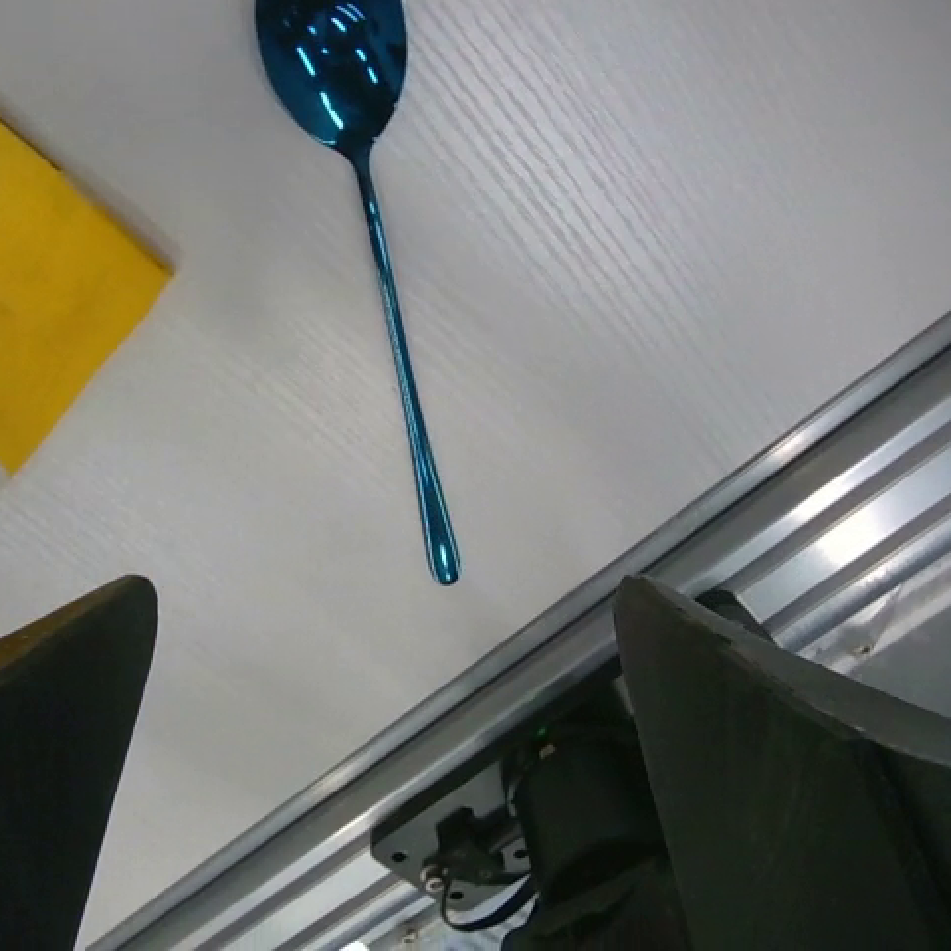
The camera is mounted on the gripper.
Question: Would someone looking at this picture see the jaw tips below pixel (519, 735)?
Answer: no

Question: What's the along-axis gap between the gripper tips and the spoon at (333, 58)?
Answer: 5 in

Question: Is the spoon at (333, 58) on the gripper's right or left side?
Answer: left

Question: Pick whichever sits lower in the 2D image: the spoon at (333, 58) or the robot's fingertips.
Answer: the robot's fingertips

